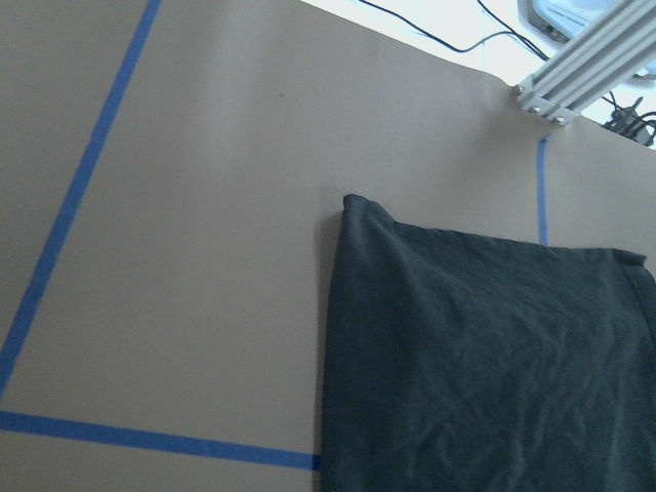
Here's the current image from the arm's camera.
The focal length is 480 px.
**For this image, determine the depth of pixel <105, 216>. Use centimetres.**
About 32.0 cm.

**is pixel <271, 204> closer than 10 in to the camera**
No.

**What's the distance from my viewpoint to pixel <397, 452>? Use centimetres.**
About 33.2 cm.

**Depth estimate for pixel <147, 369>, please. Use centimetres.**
About 29.8 cm.

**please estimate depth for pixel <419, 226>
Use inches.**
About 16.3 in.

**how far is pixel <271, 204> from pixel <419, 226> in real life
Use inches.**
About 5.2 in.

